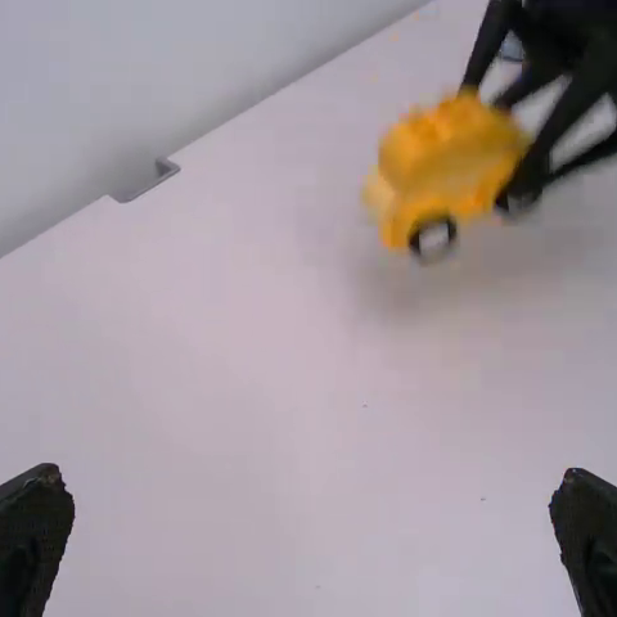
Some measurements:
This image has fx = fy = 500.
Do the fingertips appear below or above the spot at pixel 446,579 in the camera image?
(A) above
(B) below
A
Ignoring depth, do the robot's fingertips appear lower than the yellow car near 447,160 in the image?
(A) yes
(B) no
A
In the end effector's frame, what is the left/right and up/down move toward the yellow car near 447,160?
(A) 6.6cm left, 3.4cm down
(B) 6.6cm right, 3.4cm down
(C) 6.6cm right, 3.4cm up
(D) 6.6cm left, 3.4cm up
C
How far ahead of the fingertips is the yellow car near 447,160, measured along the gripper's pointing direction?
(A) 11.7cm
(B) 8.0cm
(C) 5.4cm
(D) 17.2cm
D
